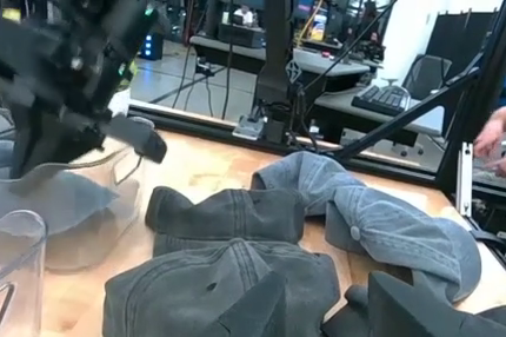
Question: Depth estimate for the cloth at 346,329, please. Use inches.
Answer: The cloth at 346,329 sits about 12.4 inches away.

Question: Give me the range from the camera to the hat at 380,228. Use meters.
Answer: Maybe 0.405 meters.

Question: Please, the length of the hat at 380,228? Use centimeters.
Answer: I'd guess 21.4 centimeters.

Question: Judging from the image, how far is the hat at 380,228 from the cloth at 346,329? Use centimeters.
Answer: Approximately 13.1 centimeters.

